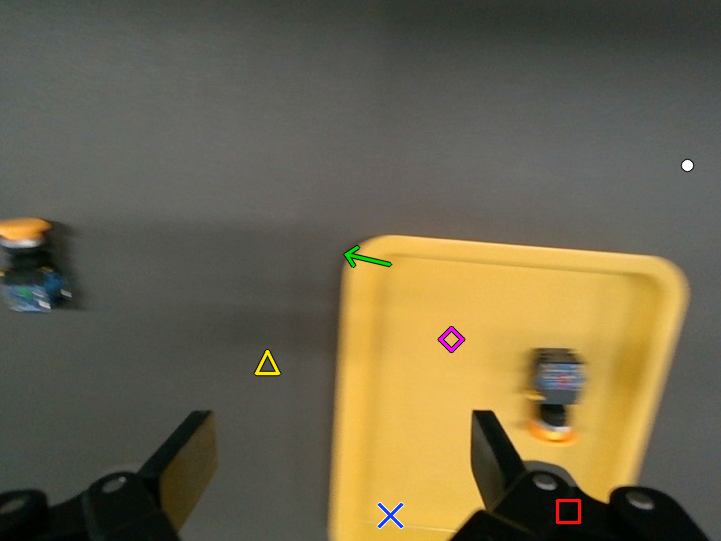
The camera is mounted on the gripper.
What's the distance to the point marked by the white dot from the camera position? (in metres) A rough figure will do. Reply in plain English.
Close to 0.34 meters.
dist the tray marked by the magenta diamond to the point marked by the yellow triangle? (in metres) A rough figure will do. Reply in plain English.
Straight line: 0.17 meters.
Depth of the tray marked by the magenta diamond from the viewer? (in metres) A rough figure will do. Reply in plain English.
I'd say 0.39 meters.
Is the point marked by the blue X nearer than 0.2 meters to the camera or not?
No
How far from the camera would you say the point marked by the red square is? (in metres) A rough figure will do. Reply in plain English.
It's about 0.09 meters away.
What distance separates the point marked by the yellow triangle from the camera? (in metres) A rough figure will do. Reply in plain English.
That's 0.41 meters.
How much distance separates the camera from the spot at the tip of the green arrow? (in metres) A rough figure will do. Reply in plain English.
It's roughly 0.38 meters from the lens.
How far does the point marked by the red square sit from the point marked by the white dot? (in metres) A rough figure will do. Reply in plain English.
Roughly 0.35 meters.
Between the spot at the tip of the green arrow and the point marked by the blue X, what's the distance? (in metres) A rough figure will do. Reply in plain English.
Around 0.28 meters.
